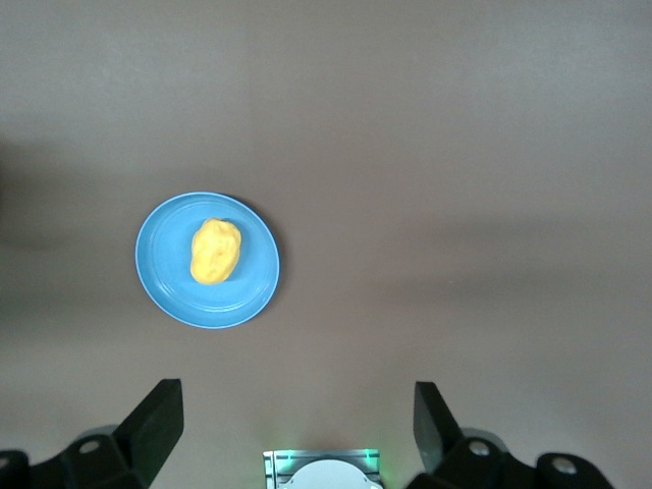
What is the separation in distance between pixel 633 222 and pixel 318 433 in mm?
564

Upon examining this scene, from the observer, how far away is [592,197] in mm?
538

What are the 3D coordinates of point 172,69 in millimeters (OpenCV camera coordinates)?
(-197, -223, 495)

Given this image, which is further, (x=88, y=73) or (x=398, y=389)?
(x=398, y=389)

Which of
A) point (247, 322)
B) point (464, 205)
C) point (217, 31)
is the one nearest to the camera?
point (217, 31)

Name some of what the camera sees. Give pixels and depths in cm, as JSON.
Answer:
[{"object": "plate", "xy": [164, 275], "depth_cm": 56.2}]

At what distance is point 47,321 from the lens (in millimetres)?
588

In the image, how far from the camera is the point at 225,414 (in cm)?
62.9

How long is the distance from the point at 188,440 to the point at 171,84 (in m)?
0.547

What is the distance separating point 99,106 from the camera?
507 mm

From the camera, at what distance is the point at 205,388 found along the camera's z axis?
0.618m

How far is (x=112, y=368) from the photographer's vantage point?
609 millimetres

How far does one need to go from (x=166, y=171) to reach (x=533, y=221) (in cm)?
50.8

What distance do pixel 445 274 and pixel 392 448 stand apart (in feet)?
1.013

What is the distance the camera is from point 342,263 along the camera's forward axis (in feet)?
1.847

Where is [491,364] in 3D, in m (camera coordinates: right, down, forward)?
(0.251, 0.182, 0.603)

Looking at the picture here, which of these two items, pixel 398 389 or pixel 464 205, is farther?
pixel 398 389

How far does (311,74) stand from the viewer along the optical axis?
1.631ft
